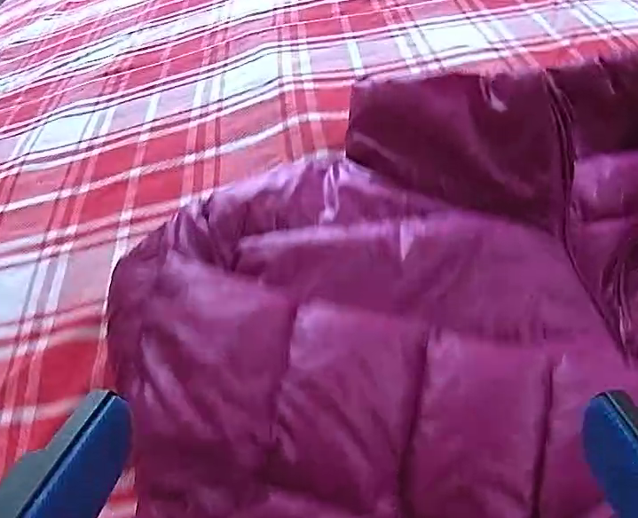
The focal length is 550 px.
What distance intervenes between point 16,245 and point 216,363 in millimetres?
215

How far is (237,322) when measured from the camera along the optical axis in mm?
193

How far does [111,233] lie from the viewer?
0.309 meters

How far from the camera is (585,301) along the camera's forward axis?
0.209 metres

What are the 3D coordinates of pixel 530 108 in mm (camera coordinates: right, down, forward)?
(93, -66, 221)

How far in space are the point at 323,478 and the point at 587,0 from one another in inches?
18.30

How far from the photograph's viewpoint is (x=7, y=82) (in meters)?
0.509

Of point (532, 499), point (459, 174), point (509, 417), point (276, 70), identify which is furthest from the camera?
point (276, 70)

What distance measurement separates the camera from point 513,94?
223 mm

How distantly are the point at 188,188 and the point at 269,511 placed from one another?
0.217m

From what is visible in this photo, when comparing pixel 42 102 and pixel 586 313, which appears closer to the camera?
pixel 586 313

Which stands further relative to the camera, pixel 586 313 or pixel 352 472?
pixel 586 313

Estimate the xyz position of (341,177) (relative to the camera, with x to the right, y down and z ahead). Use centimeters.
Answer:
(1.0, -3.8, 25.3)

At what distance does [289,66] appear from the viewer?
0.393 metres

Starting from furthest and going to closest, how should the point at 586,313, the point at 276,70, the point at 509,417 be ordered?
the point at 276,70
the point at 586,313
the point at 509,417

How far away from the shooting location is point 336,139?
1.053 feet

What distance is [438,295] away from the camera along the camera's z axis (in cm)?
20.3

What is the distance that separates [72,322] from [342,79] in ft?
0.795

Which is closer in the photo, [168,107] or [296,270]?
[296,270]

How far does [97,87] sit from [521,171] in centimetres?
38.2

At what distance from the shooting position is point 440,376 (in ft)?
0.600

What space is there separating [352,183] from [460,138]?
0.054 m

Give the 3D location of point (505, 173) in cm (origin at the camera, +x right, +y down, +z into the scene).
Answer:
(8.2, -3.8, 22.9)
